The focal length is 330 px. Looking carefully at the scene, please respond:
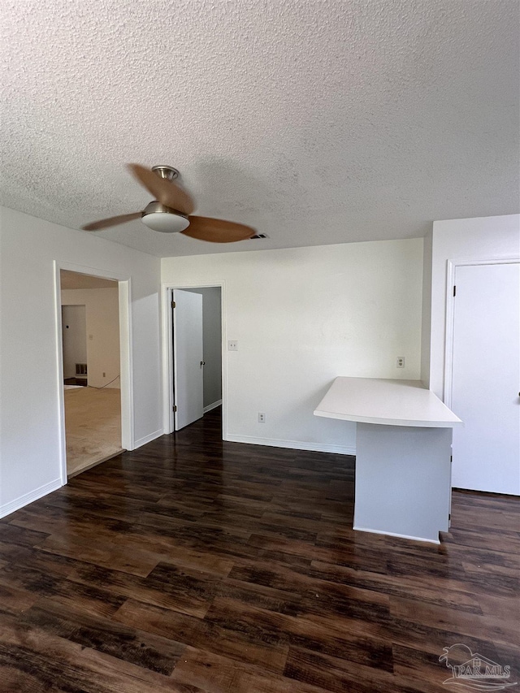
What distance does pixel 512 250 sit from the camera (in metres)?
2.66

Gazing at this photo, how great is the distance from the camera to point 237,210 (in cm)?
253

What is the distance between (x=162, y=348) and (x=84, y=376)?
5427 mm

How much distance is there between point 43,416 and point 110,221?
1.82m

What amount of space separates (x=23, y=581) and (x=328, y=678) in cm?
171

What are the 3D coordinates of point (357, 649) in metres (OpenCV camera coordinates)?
(0.44, 1.36, 1.46)

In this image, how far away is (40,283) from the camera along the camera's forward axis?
2736mm

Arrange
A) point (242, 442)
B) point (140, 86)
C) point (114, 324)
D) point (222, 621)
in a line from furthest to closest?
point (114, 324) > point (242, 442) > point (222, 621) > point (140, 86)

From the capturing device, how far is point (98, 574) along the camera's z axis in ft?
6.23

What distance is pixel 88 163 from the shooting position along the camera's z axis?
5.93ft

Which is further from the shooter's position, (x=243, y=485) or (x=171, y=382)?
(x=171, y=382)

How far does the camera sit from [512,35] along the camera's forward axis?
3.44 ft

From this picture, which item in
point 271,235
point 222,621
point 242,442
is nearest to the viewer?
point 222,621

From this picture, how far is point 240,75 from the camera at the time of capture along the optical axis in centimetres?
117

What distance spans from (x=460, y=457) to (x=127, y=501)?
288cm

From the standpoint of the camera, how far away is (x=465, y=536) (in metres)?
2.25

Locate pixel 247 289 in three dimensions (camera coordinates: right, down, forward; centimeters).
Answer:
(-15, -69, 394)

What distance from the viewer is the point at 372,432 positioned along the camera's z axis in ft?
7.39

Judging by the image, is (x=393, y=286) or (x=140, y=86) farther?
(x=393, y=286)

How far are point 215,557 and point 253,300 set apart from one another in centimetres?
267

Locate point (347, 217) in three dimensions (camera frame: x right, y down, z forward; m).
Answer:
(0.73, -1.07, 2.71)

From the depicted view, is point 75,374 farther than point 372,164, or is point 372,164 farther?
point 75,374

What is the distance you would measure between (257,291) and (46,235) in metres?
2.14
